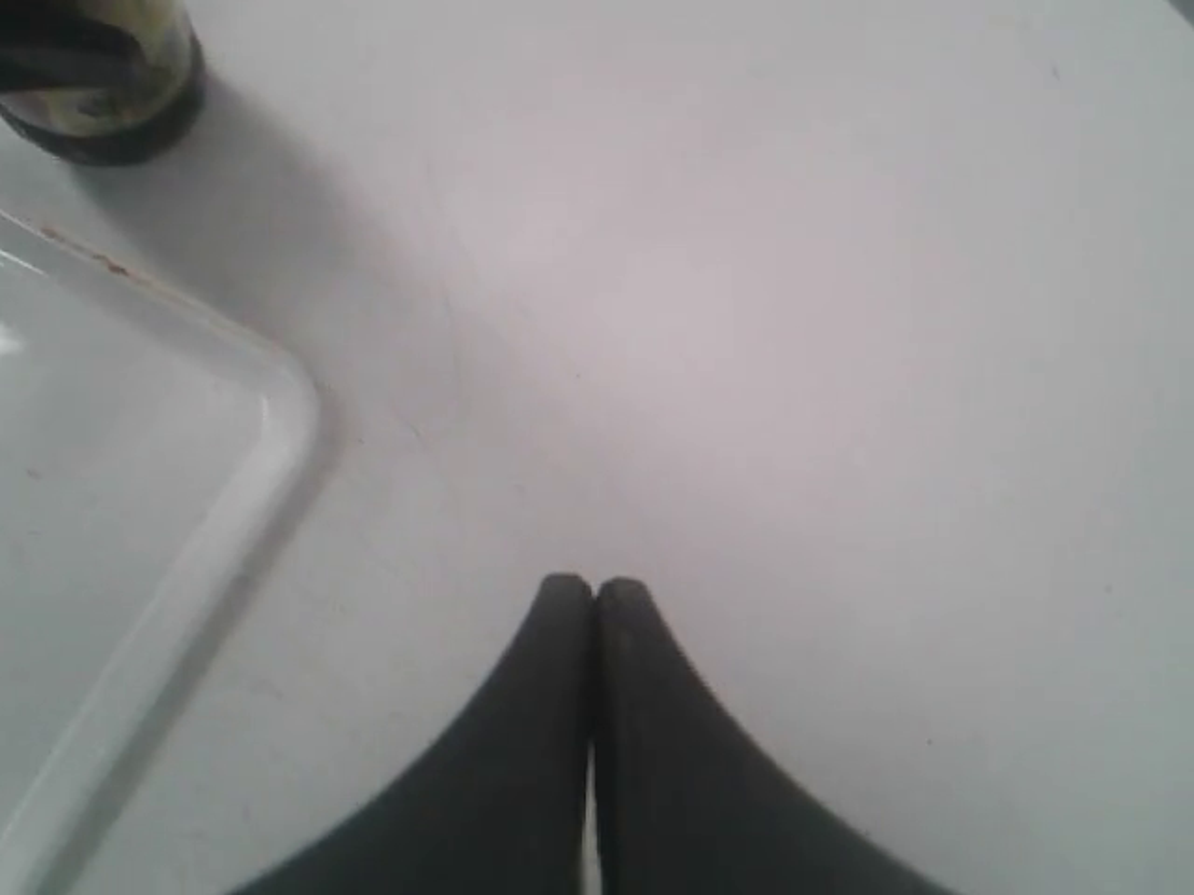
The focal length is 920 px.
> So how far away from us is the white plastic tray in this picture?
roughly 30.9 cm
